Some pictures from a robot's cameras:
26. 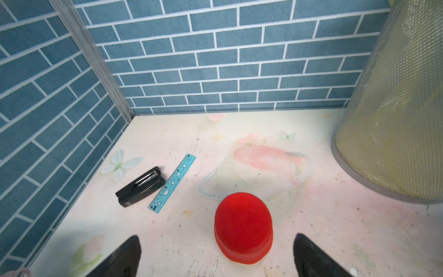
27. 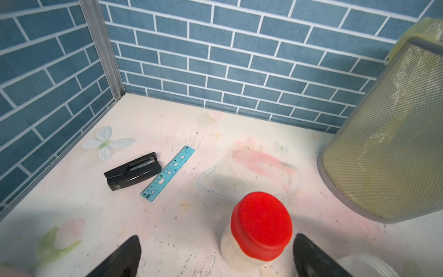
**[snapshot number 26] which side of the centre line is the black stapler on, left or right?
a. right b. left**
b

